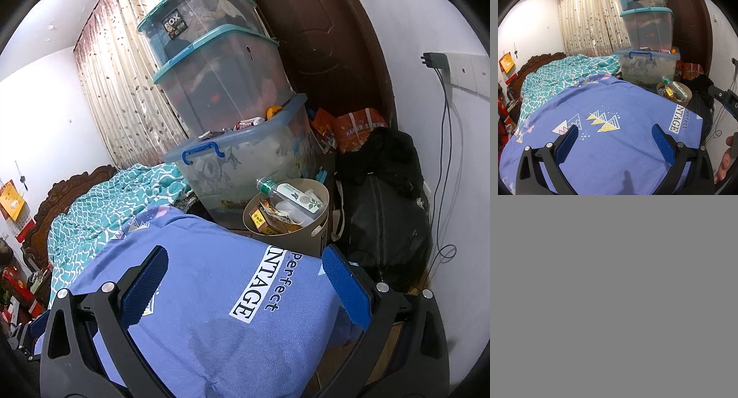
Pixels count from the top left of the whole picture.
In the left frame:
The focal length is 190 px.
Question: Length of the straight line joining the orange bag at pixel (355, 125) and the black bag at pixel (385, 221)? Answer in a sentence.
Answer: The straight-line distance between the orange bag at pixel (355, 125) and the black bag at pixel (385, 221) is 64.4 centimetres.

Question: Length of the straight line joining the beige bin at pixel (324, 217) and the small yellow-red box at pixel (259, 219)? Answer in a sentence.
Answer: The straight-line distance between the beige bin at pixel (324, 217) and the small yellow-red box at pixel (259, 219) is 13.8 centimetres.

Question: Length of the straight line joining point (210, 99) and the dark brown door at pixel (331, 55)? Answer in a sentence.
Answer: The straight-line distance between point (210, 99) and the dark brown door at pixel (331, 55) is 96.7 centimetres.

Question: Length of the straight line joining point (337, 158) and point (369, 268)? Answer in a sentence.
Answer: The straight-line distance between point (337, 158) and point (369, 268) is 64.4 centimetres.

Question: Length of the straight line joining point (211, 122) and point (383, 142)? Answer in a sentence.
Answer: The straight-line distance between point (211, 122) and point (383, 142) is 72.8 centimetres.

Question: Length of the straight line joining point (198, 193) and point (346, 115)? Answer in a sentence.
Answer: The straight-line distance between point (198, 193) and point (346, 115) is 90.8 centimetres.

